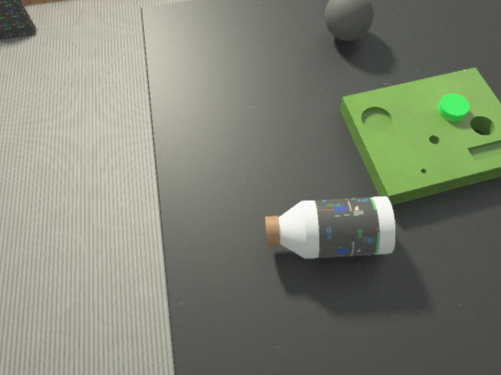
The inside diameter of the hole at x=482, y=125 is 2.8 cm.
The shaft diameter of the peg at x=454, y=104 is 3.3 cm.
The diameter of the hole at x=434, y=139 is 1.2 cm.
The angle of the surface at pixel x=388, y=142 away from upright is 90 deg.
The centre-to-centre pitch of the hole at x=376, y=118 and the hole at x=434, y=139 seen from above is 6.9 cm.
